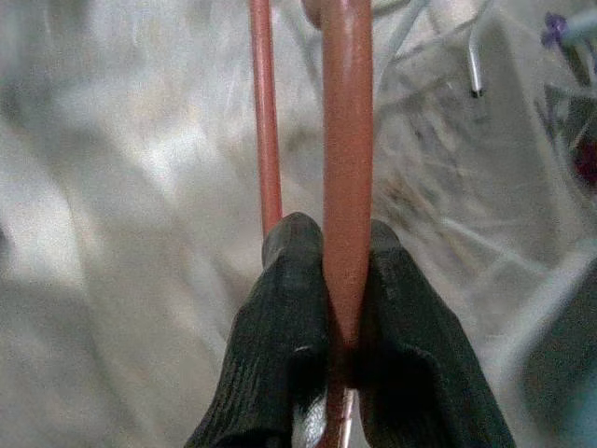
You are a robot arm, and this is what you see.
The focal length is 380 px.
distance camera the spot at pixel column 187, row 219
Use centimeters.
77.1 cm

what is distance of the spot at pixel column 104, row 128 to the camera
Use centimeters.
69.0 cm

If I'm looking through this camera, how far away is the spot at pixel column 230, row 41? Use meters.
0.769 m

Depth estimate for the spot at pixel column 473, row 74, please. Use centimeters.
106.0 cm

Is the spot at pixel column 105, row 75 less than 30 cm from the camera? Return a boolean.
false

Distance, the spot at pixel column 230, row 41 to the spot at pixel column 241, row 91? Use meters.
0.100 m

